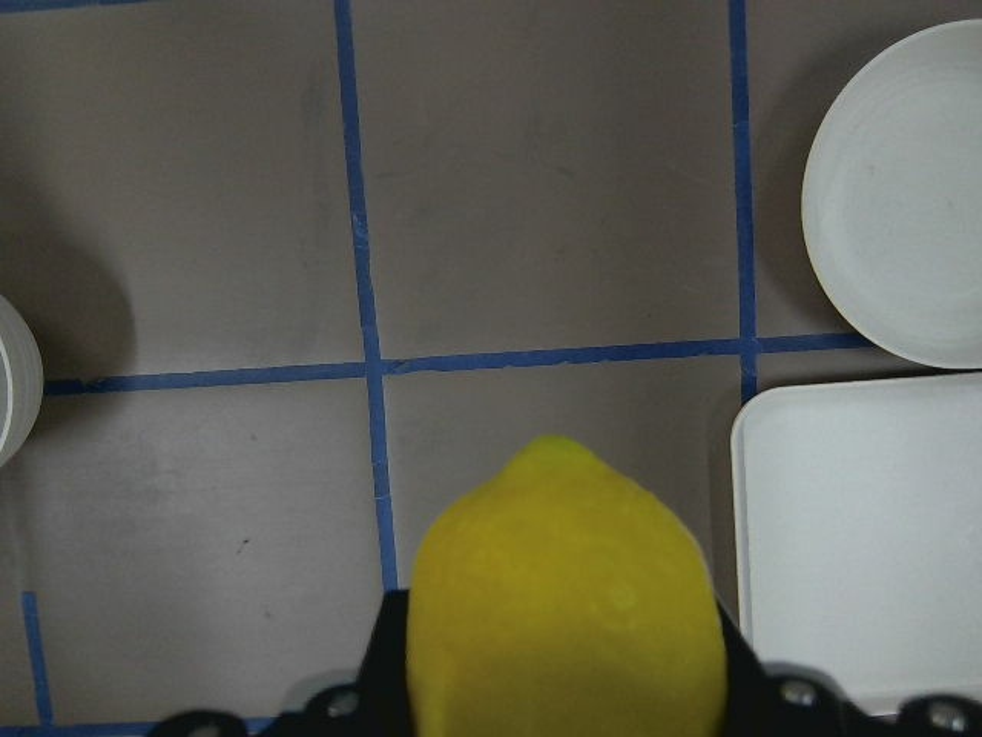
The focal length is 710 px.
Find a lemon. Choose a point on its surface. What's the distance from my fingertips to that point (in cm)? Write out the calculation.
Where the fingertips would meet: pixel (546, 625), depth ≈ 16.0 cm
Lemon: pixel (563, 621), depth ≈ 11.6 cm
Ahead = object depth − fingertip depth = 11.6 − 16.0 = -4.4 cm
Right of the fingertips ≈ 0.0 cm
Down from the fingertips ≈ -1.7 cm
Distance = √(ahead² + right² + down²) = √((-4.4)² + 0.0² + (-1.7)²) = 4.7 cm
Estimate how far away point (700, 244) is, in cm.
44.4
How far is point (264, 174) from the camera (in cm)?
44.6
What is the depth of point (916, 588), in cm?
46.3
